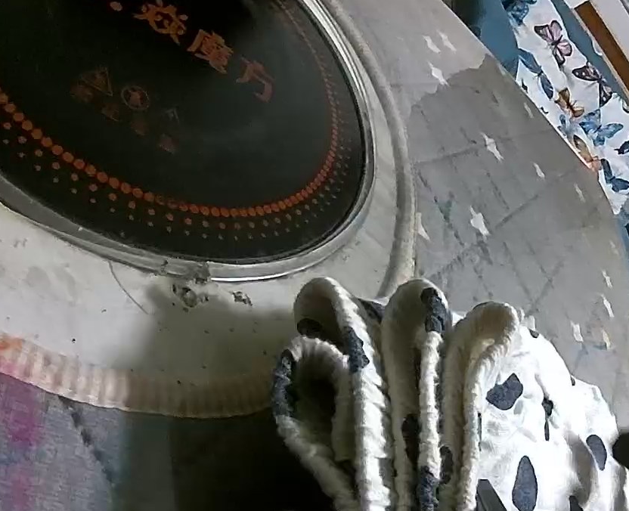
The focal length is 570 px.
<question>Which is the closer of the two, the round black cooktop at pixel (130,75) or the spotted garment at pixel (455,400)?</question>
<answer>the spotted garment</answer>
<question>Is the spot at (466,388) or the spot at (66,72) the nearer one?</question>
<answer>the spot at (466,388)</answer>
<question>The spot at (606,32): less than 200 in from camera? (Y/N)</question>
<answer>Y</answer>
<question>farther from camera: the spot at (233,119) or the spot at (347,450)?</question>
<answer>the spot at (233,119)</answer>
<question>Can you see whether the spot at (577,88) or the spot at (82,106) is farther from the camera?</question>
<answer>the spot at (577,88)</answer>
